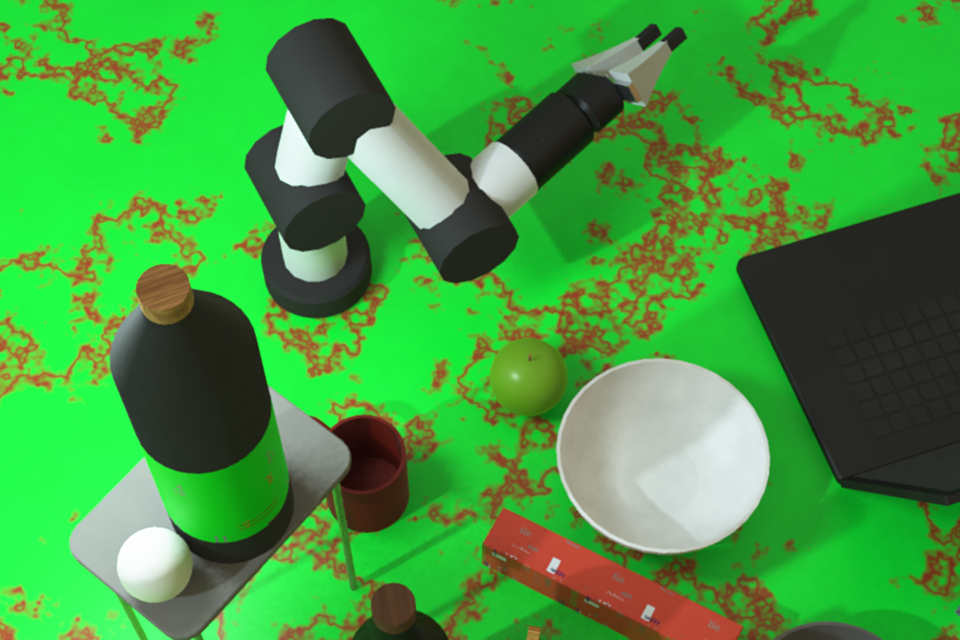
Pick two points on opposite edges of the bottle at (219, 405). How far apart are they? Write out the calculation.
Physical size: about 8.6 cm
Endpoints: (137, 439), (267, 386)
Size in the image = sqrt((267 - 137)^2 + (439 - 386)^2) = 140 px
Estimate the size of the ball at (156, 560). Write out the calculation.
Physical size: about 4.9 cm
Endpoints: (138, 598), (171, 532)
Size in the image = sqrt((171 - 138)^2 + (598 - 532)^2) = 74 px
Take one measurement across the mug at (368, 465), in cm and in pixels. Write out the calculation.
Physical size: about 10.4 cm
Endpoints: (352, 416), (389, 526)
Size in the image = sqrt((389 - 352)^2 + (526 - 416)^2) = 116 px
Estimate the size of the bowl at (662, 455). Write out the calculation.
Physical size: about 17.8 cm
Endpoints: (589, 382), (735, 529)
Size in the image = sqrt((735 - 589)^2 + (529 - 382)^2) = 207 px
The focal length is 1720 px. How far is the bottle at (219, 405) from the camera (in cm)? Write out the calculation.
Depth = focal length * physical size / size in the image = 1720 * 8.6 / 140 = 105.7 cm
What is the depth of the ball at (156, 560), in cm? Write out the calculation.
Depth = focal length * physical size / size in the image = 1720 * 4.9 / 74 = 113.9 cm
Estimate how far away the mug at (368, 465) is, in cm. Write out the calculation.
Depth = focal length * physical size / size in the image = 1720 * 10.4 / 116 = 154.2 cm
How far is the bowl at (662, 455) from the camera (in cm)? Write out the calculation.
Depth = focal length * physical size / size in the image = 1720 * 17.8 / 207 = 147.9 cm
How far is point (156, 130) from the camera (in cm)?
169.8
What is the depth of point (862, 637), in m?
1.406
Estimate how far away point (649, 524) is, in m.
1.491
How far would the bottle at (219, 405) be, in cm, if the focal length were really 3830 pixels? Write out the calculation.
Depth = focal length * physical size / size in the image = 3830 * 8.6 / 140 = 235.3 cm
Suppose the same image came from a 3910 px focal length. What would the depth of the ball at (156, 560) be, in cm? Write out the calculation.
Depth = focal length * physical size / size in the image = 3910 * 4.9 / 74 = 258.9 cm
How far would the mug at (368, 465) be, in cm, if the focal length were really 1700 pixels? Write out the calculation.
Depth = focal length * physical size / size in the image = 1700 * 10.4 / 116 = 152.4 cm
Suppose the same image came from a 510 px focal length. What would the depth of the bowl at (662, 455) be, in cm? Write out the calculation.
Depth = focal length * physical size / size in the image = 510 * 17.8 / 207 = 43.9 cm
